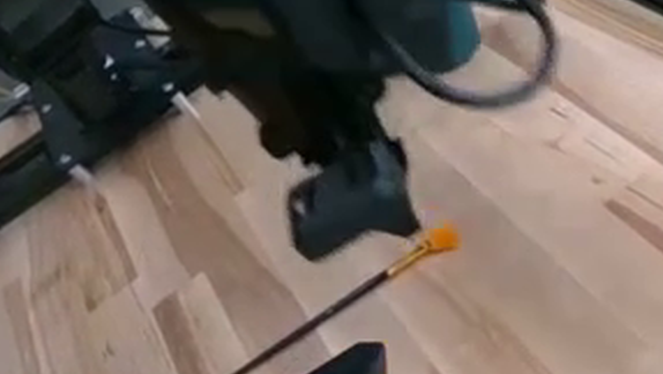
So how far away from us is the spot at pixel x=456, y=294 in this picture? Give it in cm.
43.2

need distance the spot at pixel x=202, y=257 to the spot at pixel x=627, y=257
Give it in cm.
31.0

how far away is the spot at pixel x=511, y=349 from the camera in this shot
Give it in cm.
38.8

